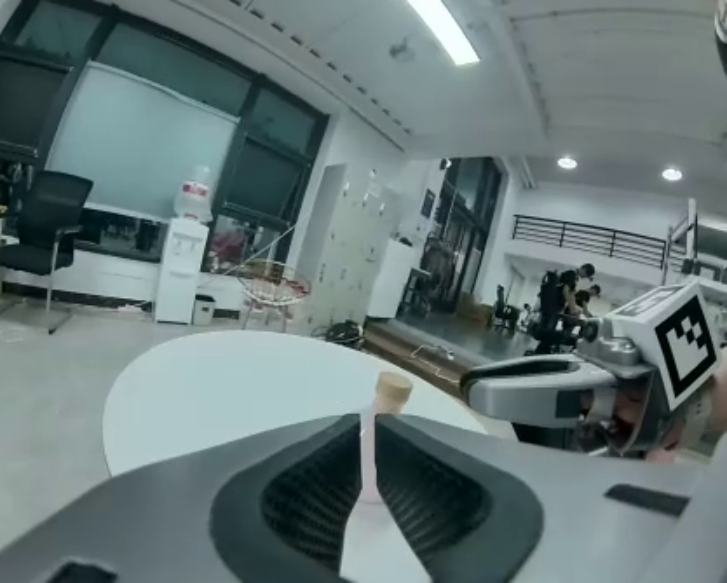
Question: distance camera the point at <604, 234>
a. 68.5 feet
b. 35.7 feet
c. 18.6 feet
d. 131.8 feet
Answer: c.

Question: Give me the range from the camera to the point at <523, 210>.
a. 48.6 feet
b. 11.1 feet
c. 23.2 feet
d. 101.5 feet
Answer: c.

Question: What's the z-distance of the point at <586, 226> from the camera?
a. 19.2 feet
b. 27.4 feet
c. 39.2 feet
d. 13.5 feet
Answer: a.

Question: Which is more close to camera, the point at <253, 189> or the point at <373, 128>?
a. the point at <253, 189>
b. the point at <373, 128>
Answer: a.

Question: Please tell me the depth of the point at <290, 224> as seen from the camera.
a. 9.9 feet
b. 15.8 feet
Answer: a.

Question: How far is the point at <586, 226> to the point at <373, 128>?
a. 70.8 feet
b. 12.0 feet
c. 21.6 feet
d. 39.1 feet
Answer: c.

